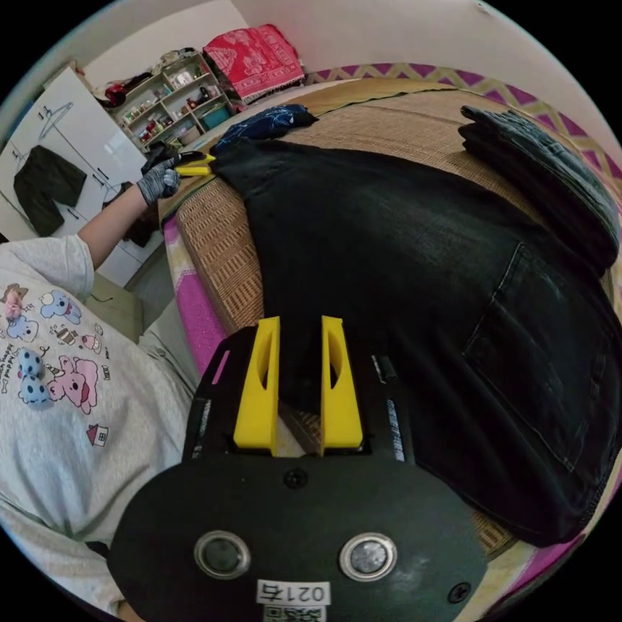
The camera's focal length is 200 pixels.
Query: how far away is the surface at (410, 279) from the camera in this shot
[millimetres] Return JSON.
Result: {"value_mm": 189}
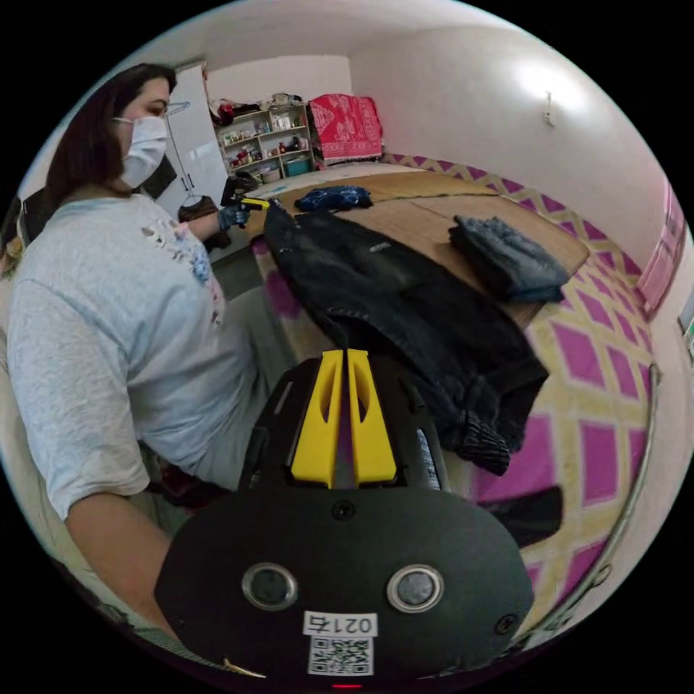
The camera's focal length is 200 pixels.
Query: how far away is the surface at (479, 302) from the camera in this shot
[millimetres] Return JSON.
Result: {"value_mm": 424}
